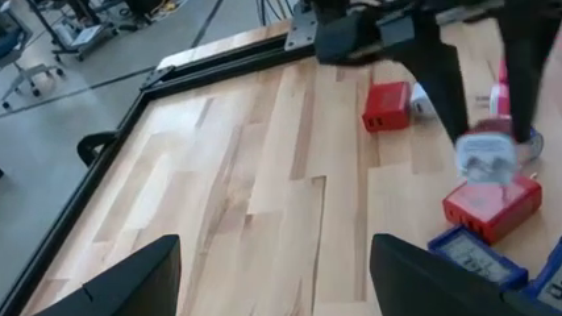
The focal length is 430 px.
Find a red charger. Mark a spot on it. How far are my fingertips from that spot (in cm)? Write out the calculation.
Where the fingertips would meet: pixel (278, 250), depth: about 11.0 cm
Red charger: pixel (488, 208), depth: about 32.5 cm
Ahead = object depth - fingertip depth = 32.5 - 11.0 = 21.5 cm
Right of the fingertips: about 18.1 cm
Down from the fingertips: about 0.7 cm
Total distance = sqrt(ahead^2 + right^2 + down^2) = sqrt(21.5^2 + 18.1^2 + 0.7^2) = 28.1 cm
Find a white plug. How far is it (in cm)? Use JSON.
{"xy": [421, 111], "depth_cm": 46.6}
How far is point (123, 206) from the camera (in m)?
0.584
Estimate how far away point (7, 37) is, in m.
4.082
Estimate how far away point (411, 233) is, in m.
0.369
